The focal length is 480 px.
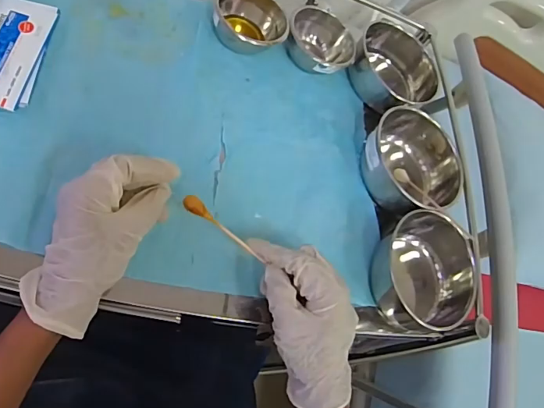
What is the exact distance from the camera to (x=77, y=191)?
312 mm

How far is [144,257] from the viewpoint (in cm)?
38.0

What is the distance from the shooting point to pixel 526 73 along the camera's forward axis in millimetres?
909

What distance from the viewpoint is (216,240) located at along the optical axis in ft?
1.358

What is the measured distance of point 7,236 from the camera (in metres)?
0.331

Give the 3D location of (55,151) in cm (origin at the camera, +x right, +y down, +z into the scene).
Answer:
(-18.1, -4.2, 37.1)

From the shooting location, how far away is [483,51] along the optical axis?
0.900m

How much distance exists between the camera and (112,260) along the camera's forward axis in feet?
1.034

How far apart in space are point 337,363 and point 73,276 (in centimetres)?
21.9

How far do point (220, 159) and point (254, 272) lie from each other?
110mm

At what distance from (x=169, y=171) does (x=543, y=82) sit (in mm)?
915

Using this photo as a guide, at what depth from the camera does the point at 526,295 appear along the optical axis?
30.19 inches

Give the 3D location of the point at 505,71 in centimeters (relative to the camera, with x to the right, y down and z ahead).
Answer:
(51.3, -25.7, 90.7)

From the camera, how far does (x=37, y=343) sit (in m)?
0.290

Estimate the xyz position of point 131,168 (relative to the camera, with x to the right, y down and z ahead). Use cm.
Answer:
(-10.2, -2.6, 33.9)

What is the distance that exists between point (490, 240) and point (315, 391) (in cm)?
32.5

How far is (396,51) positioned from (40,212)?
1.488 feet
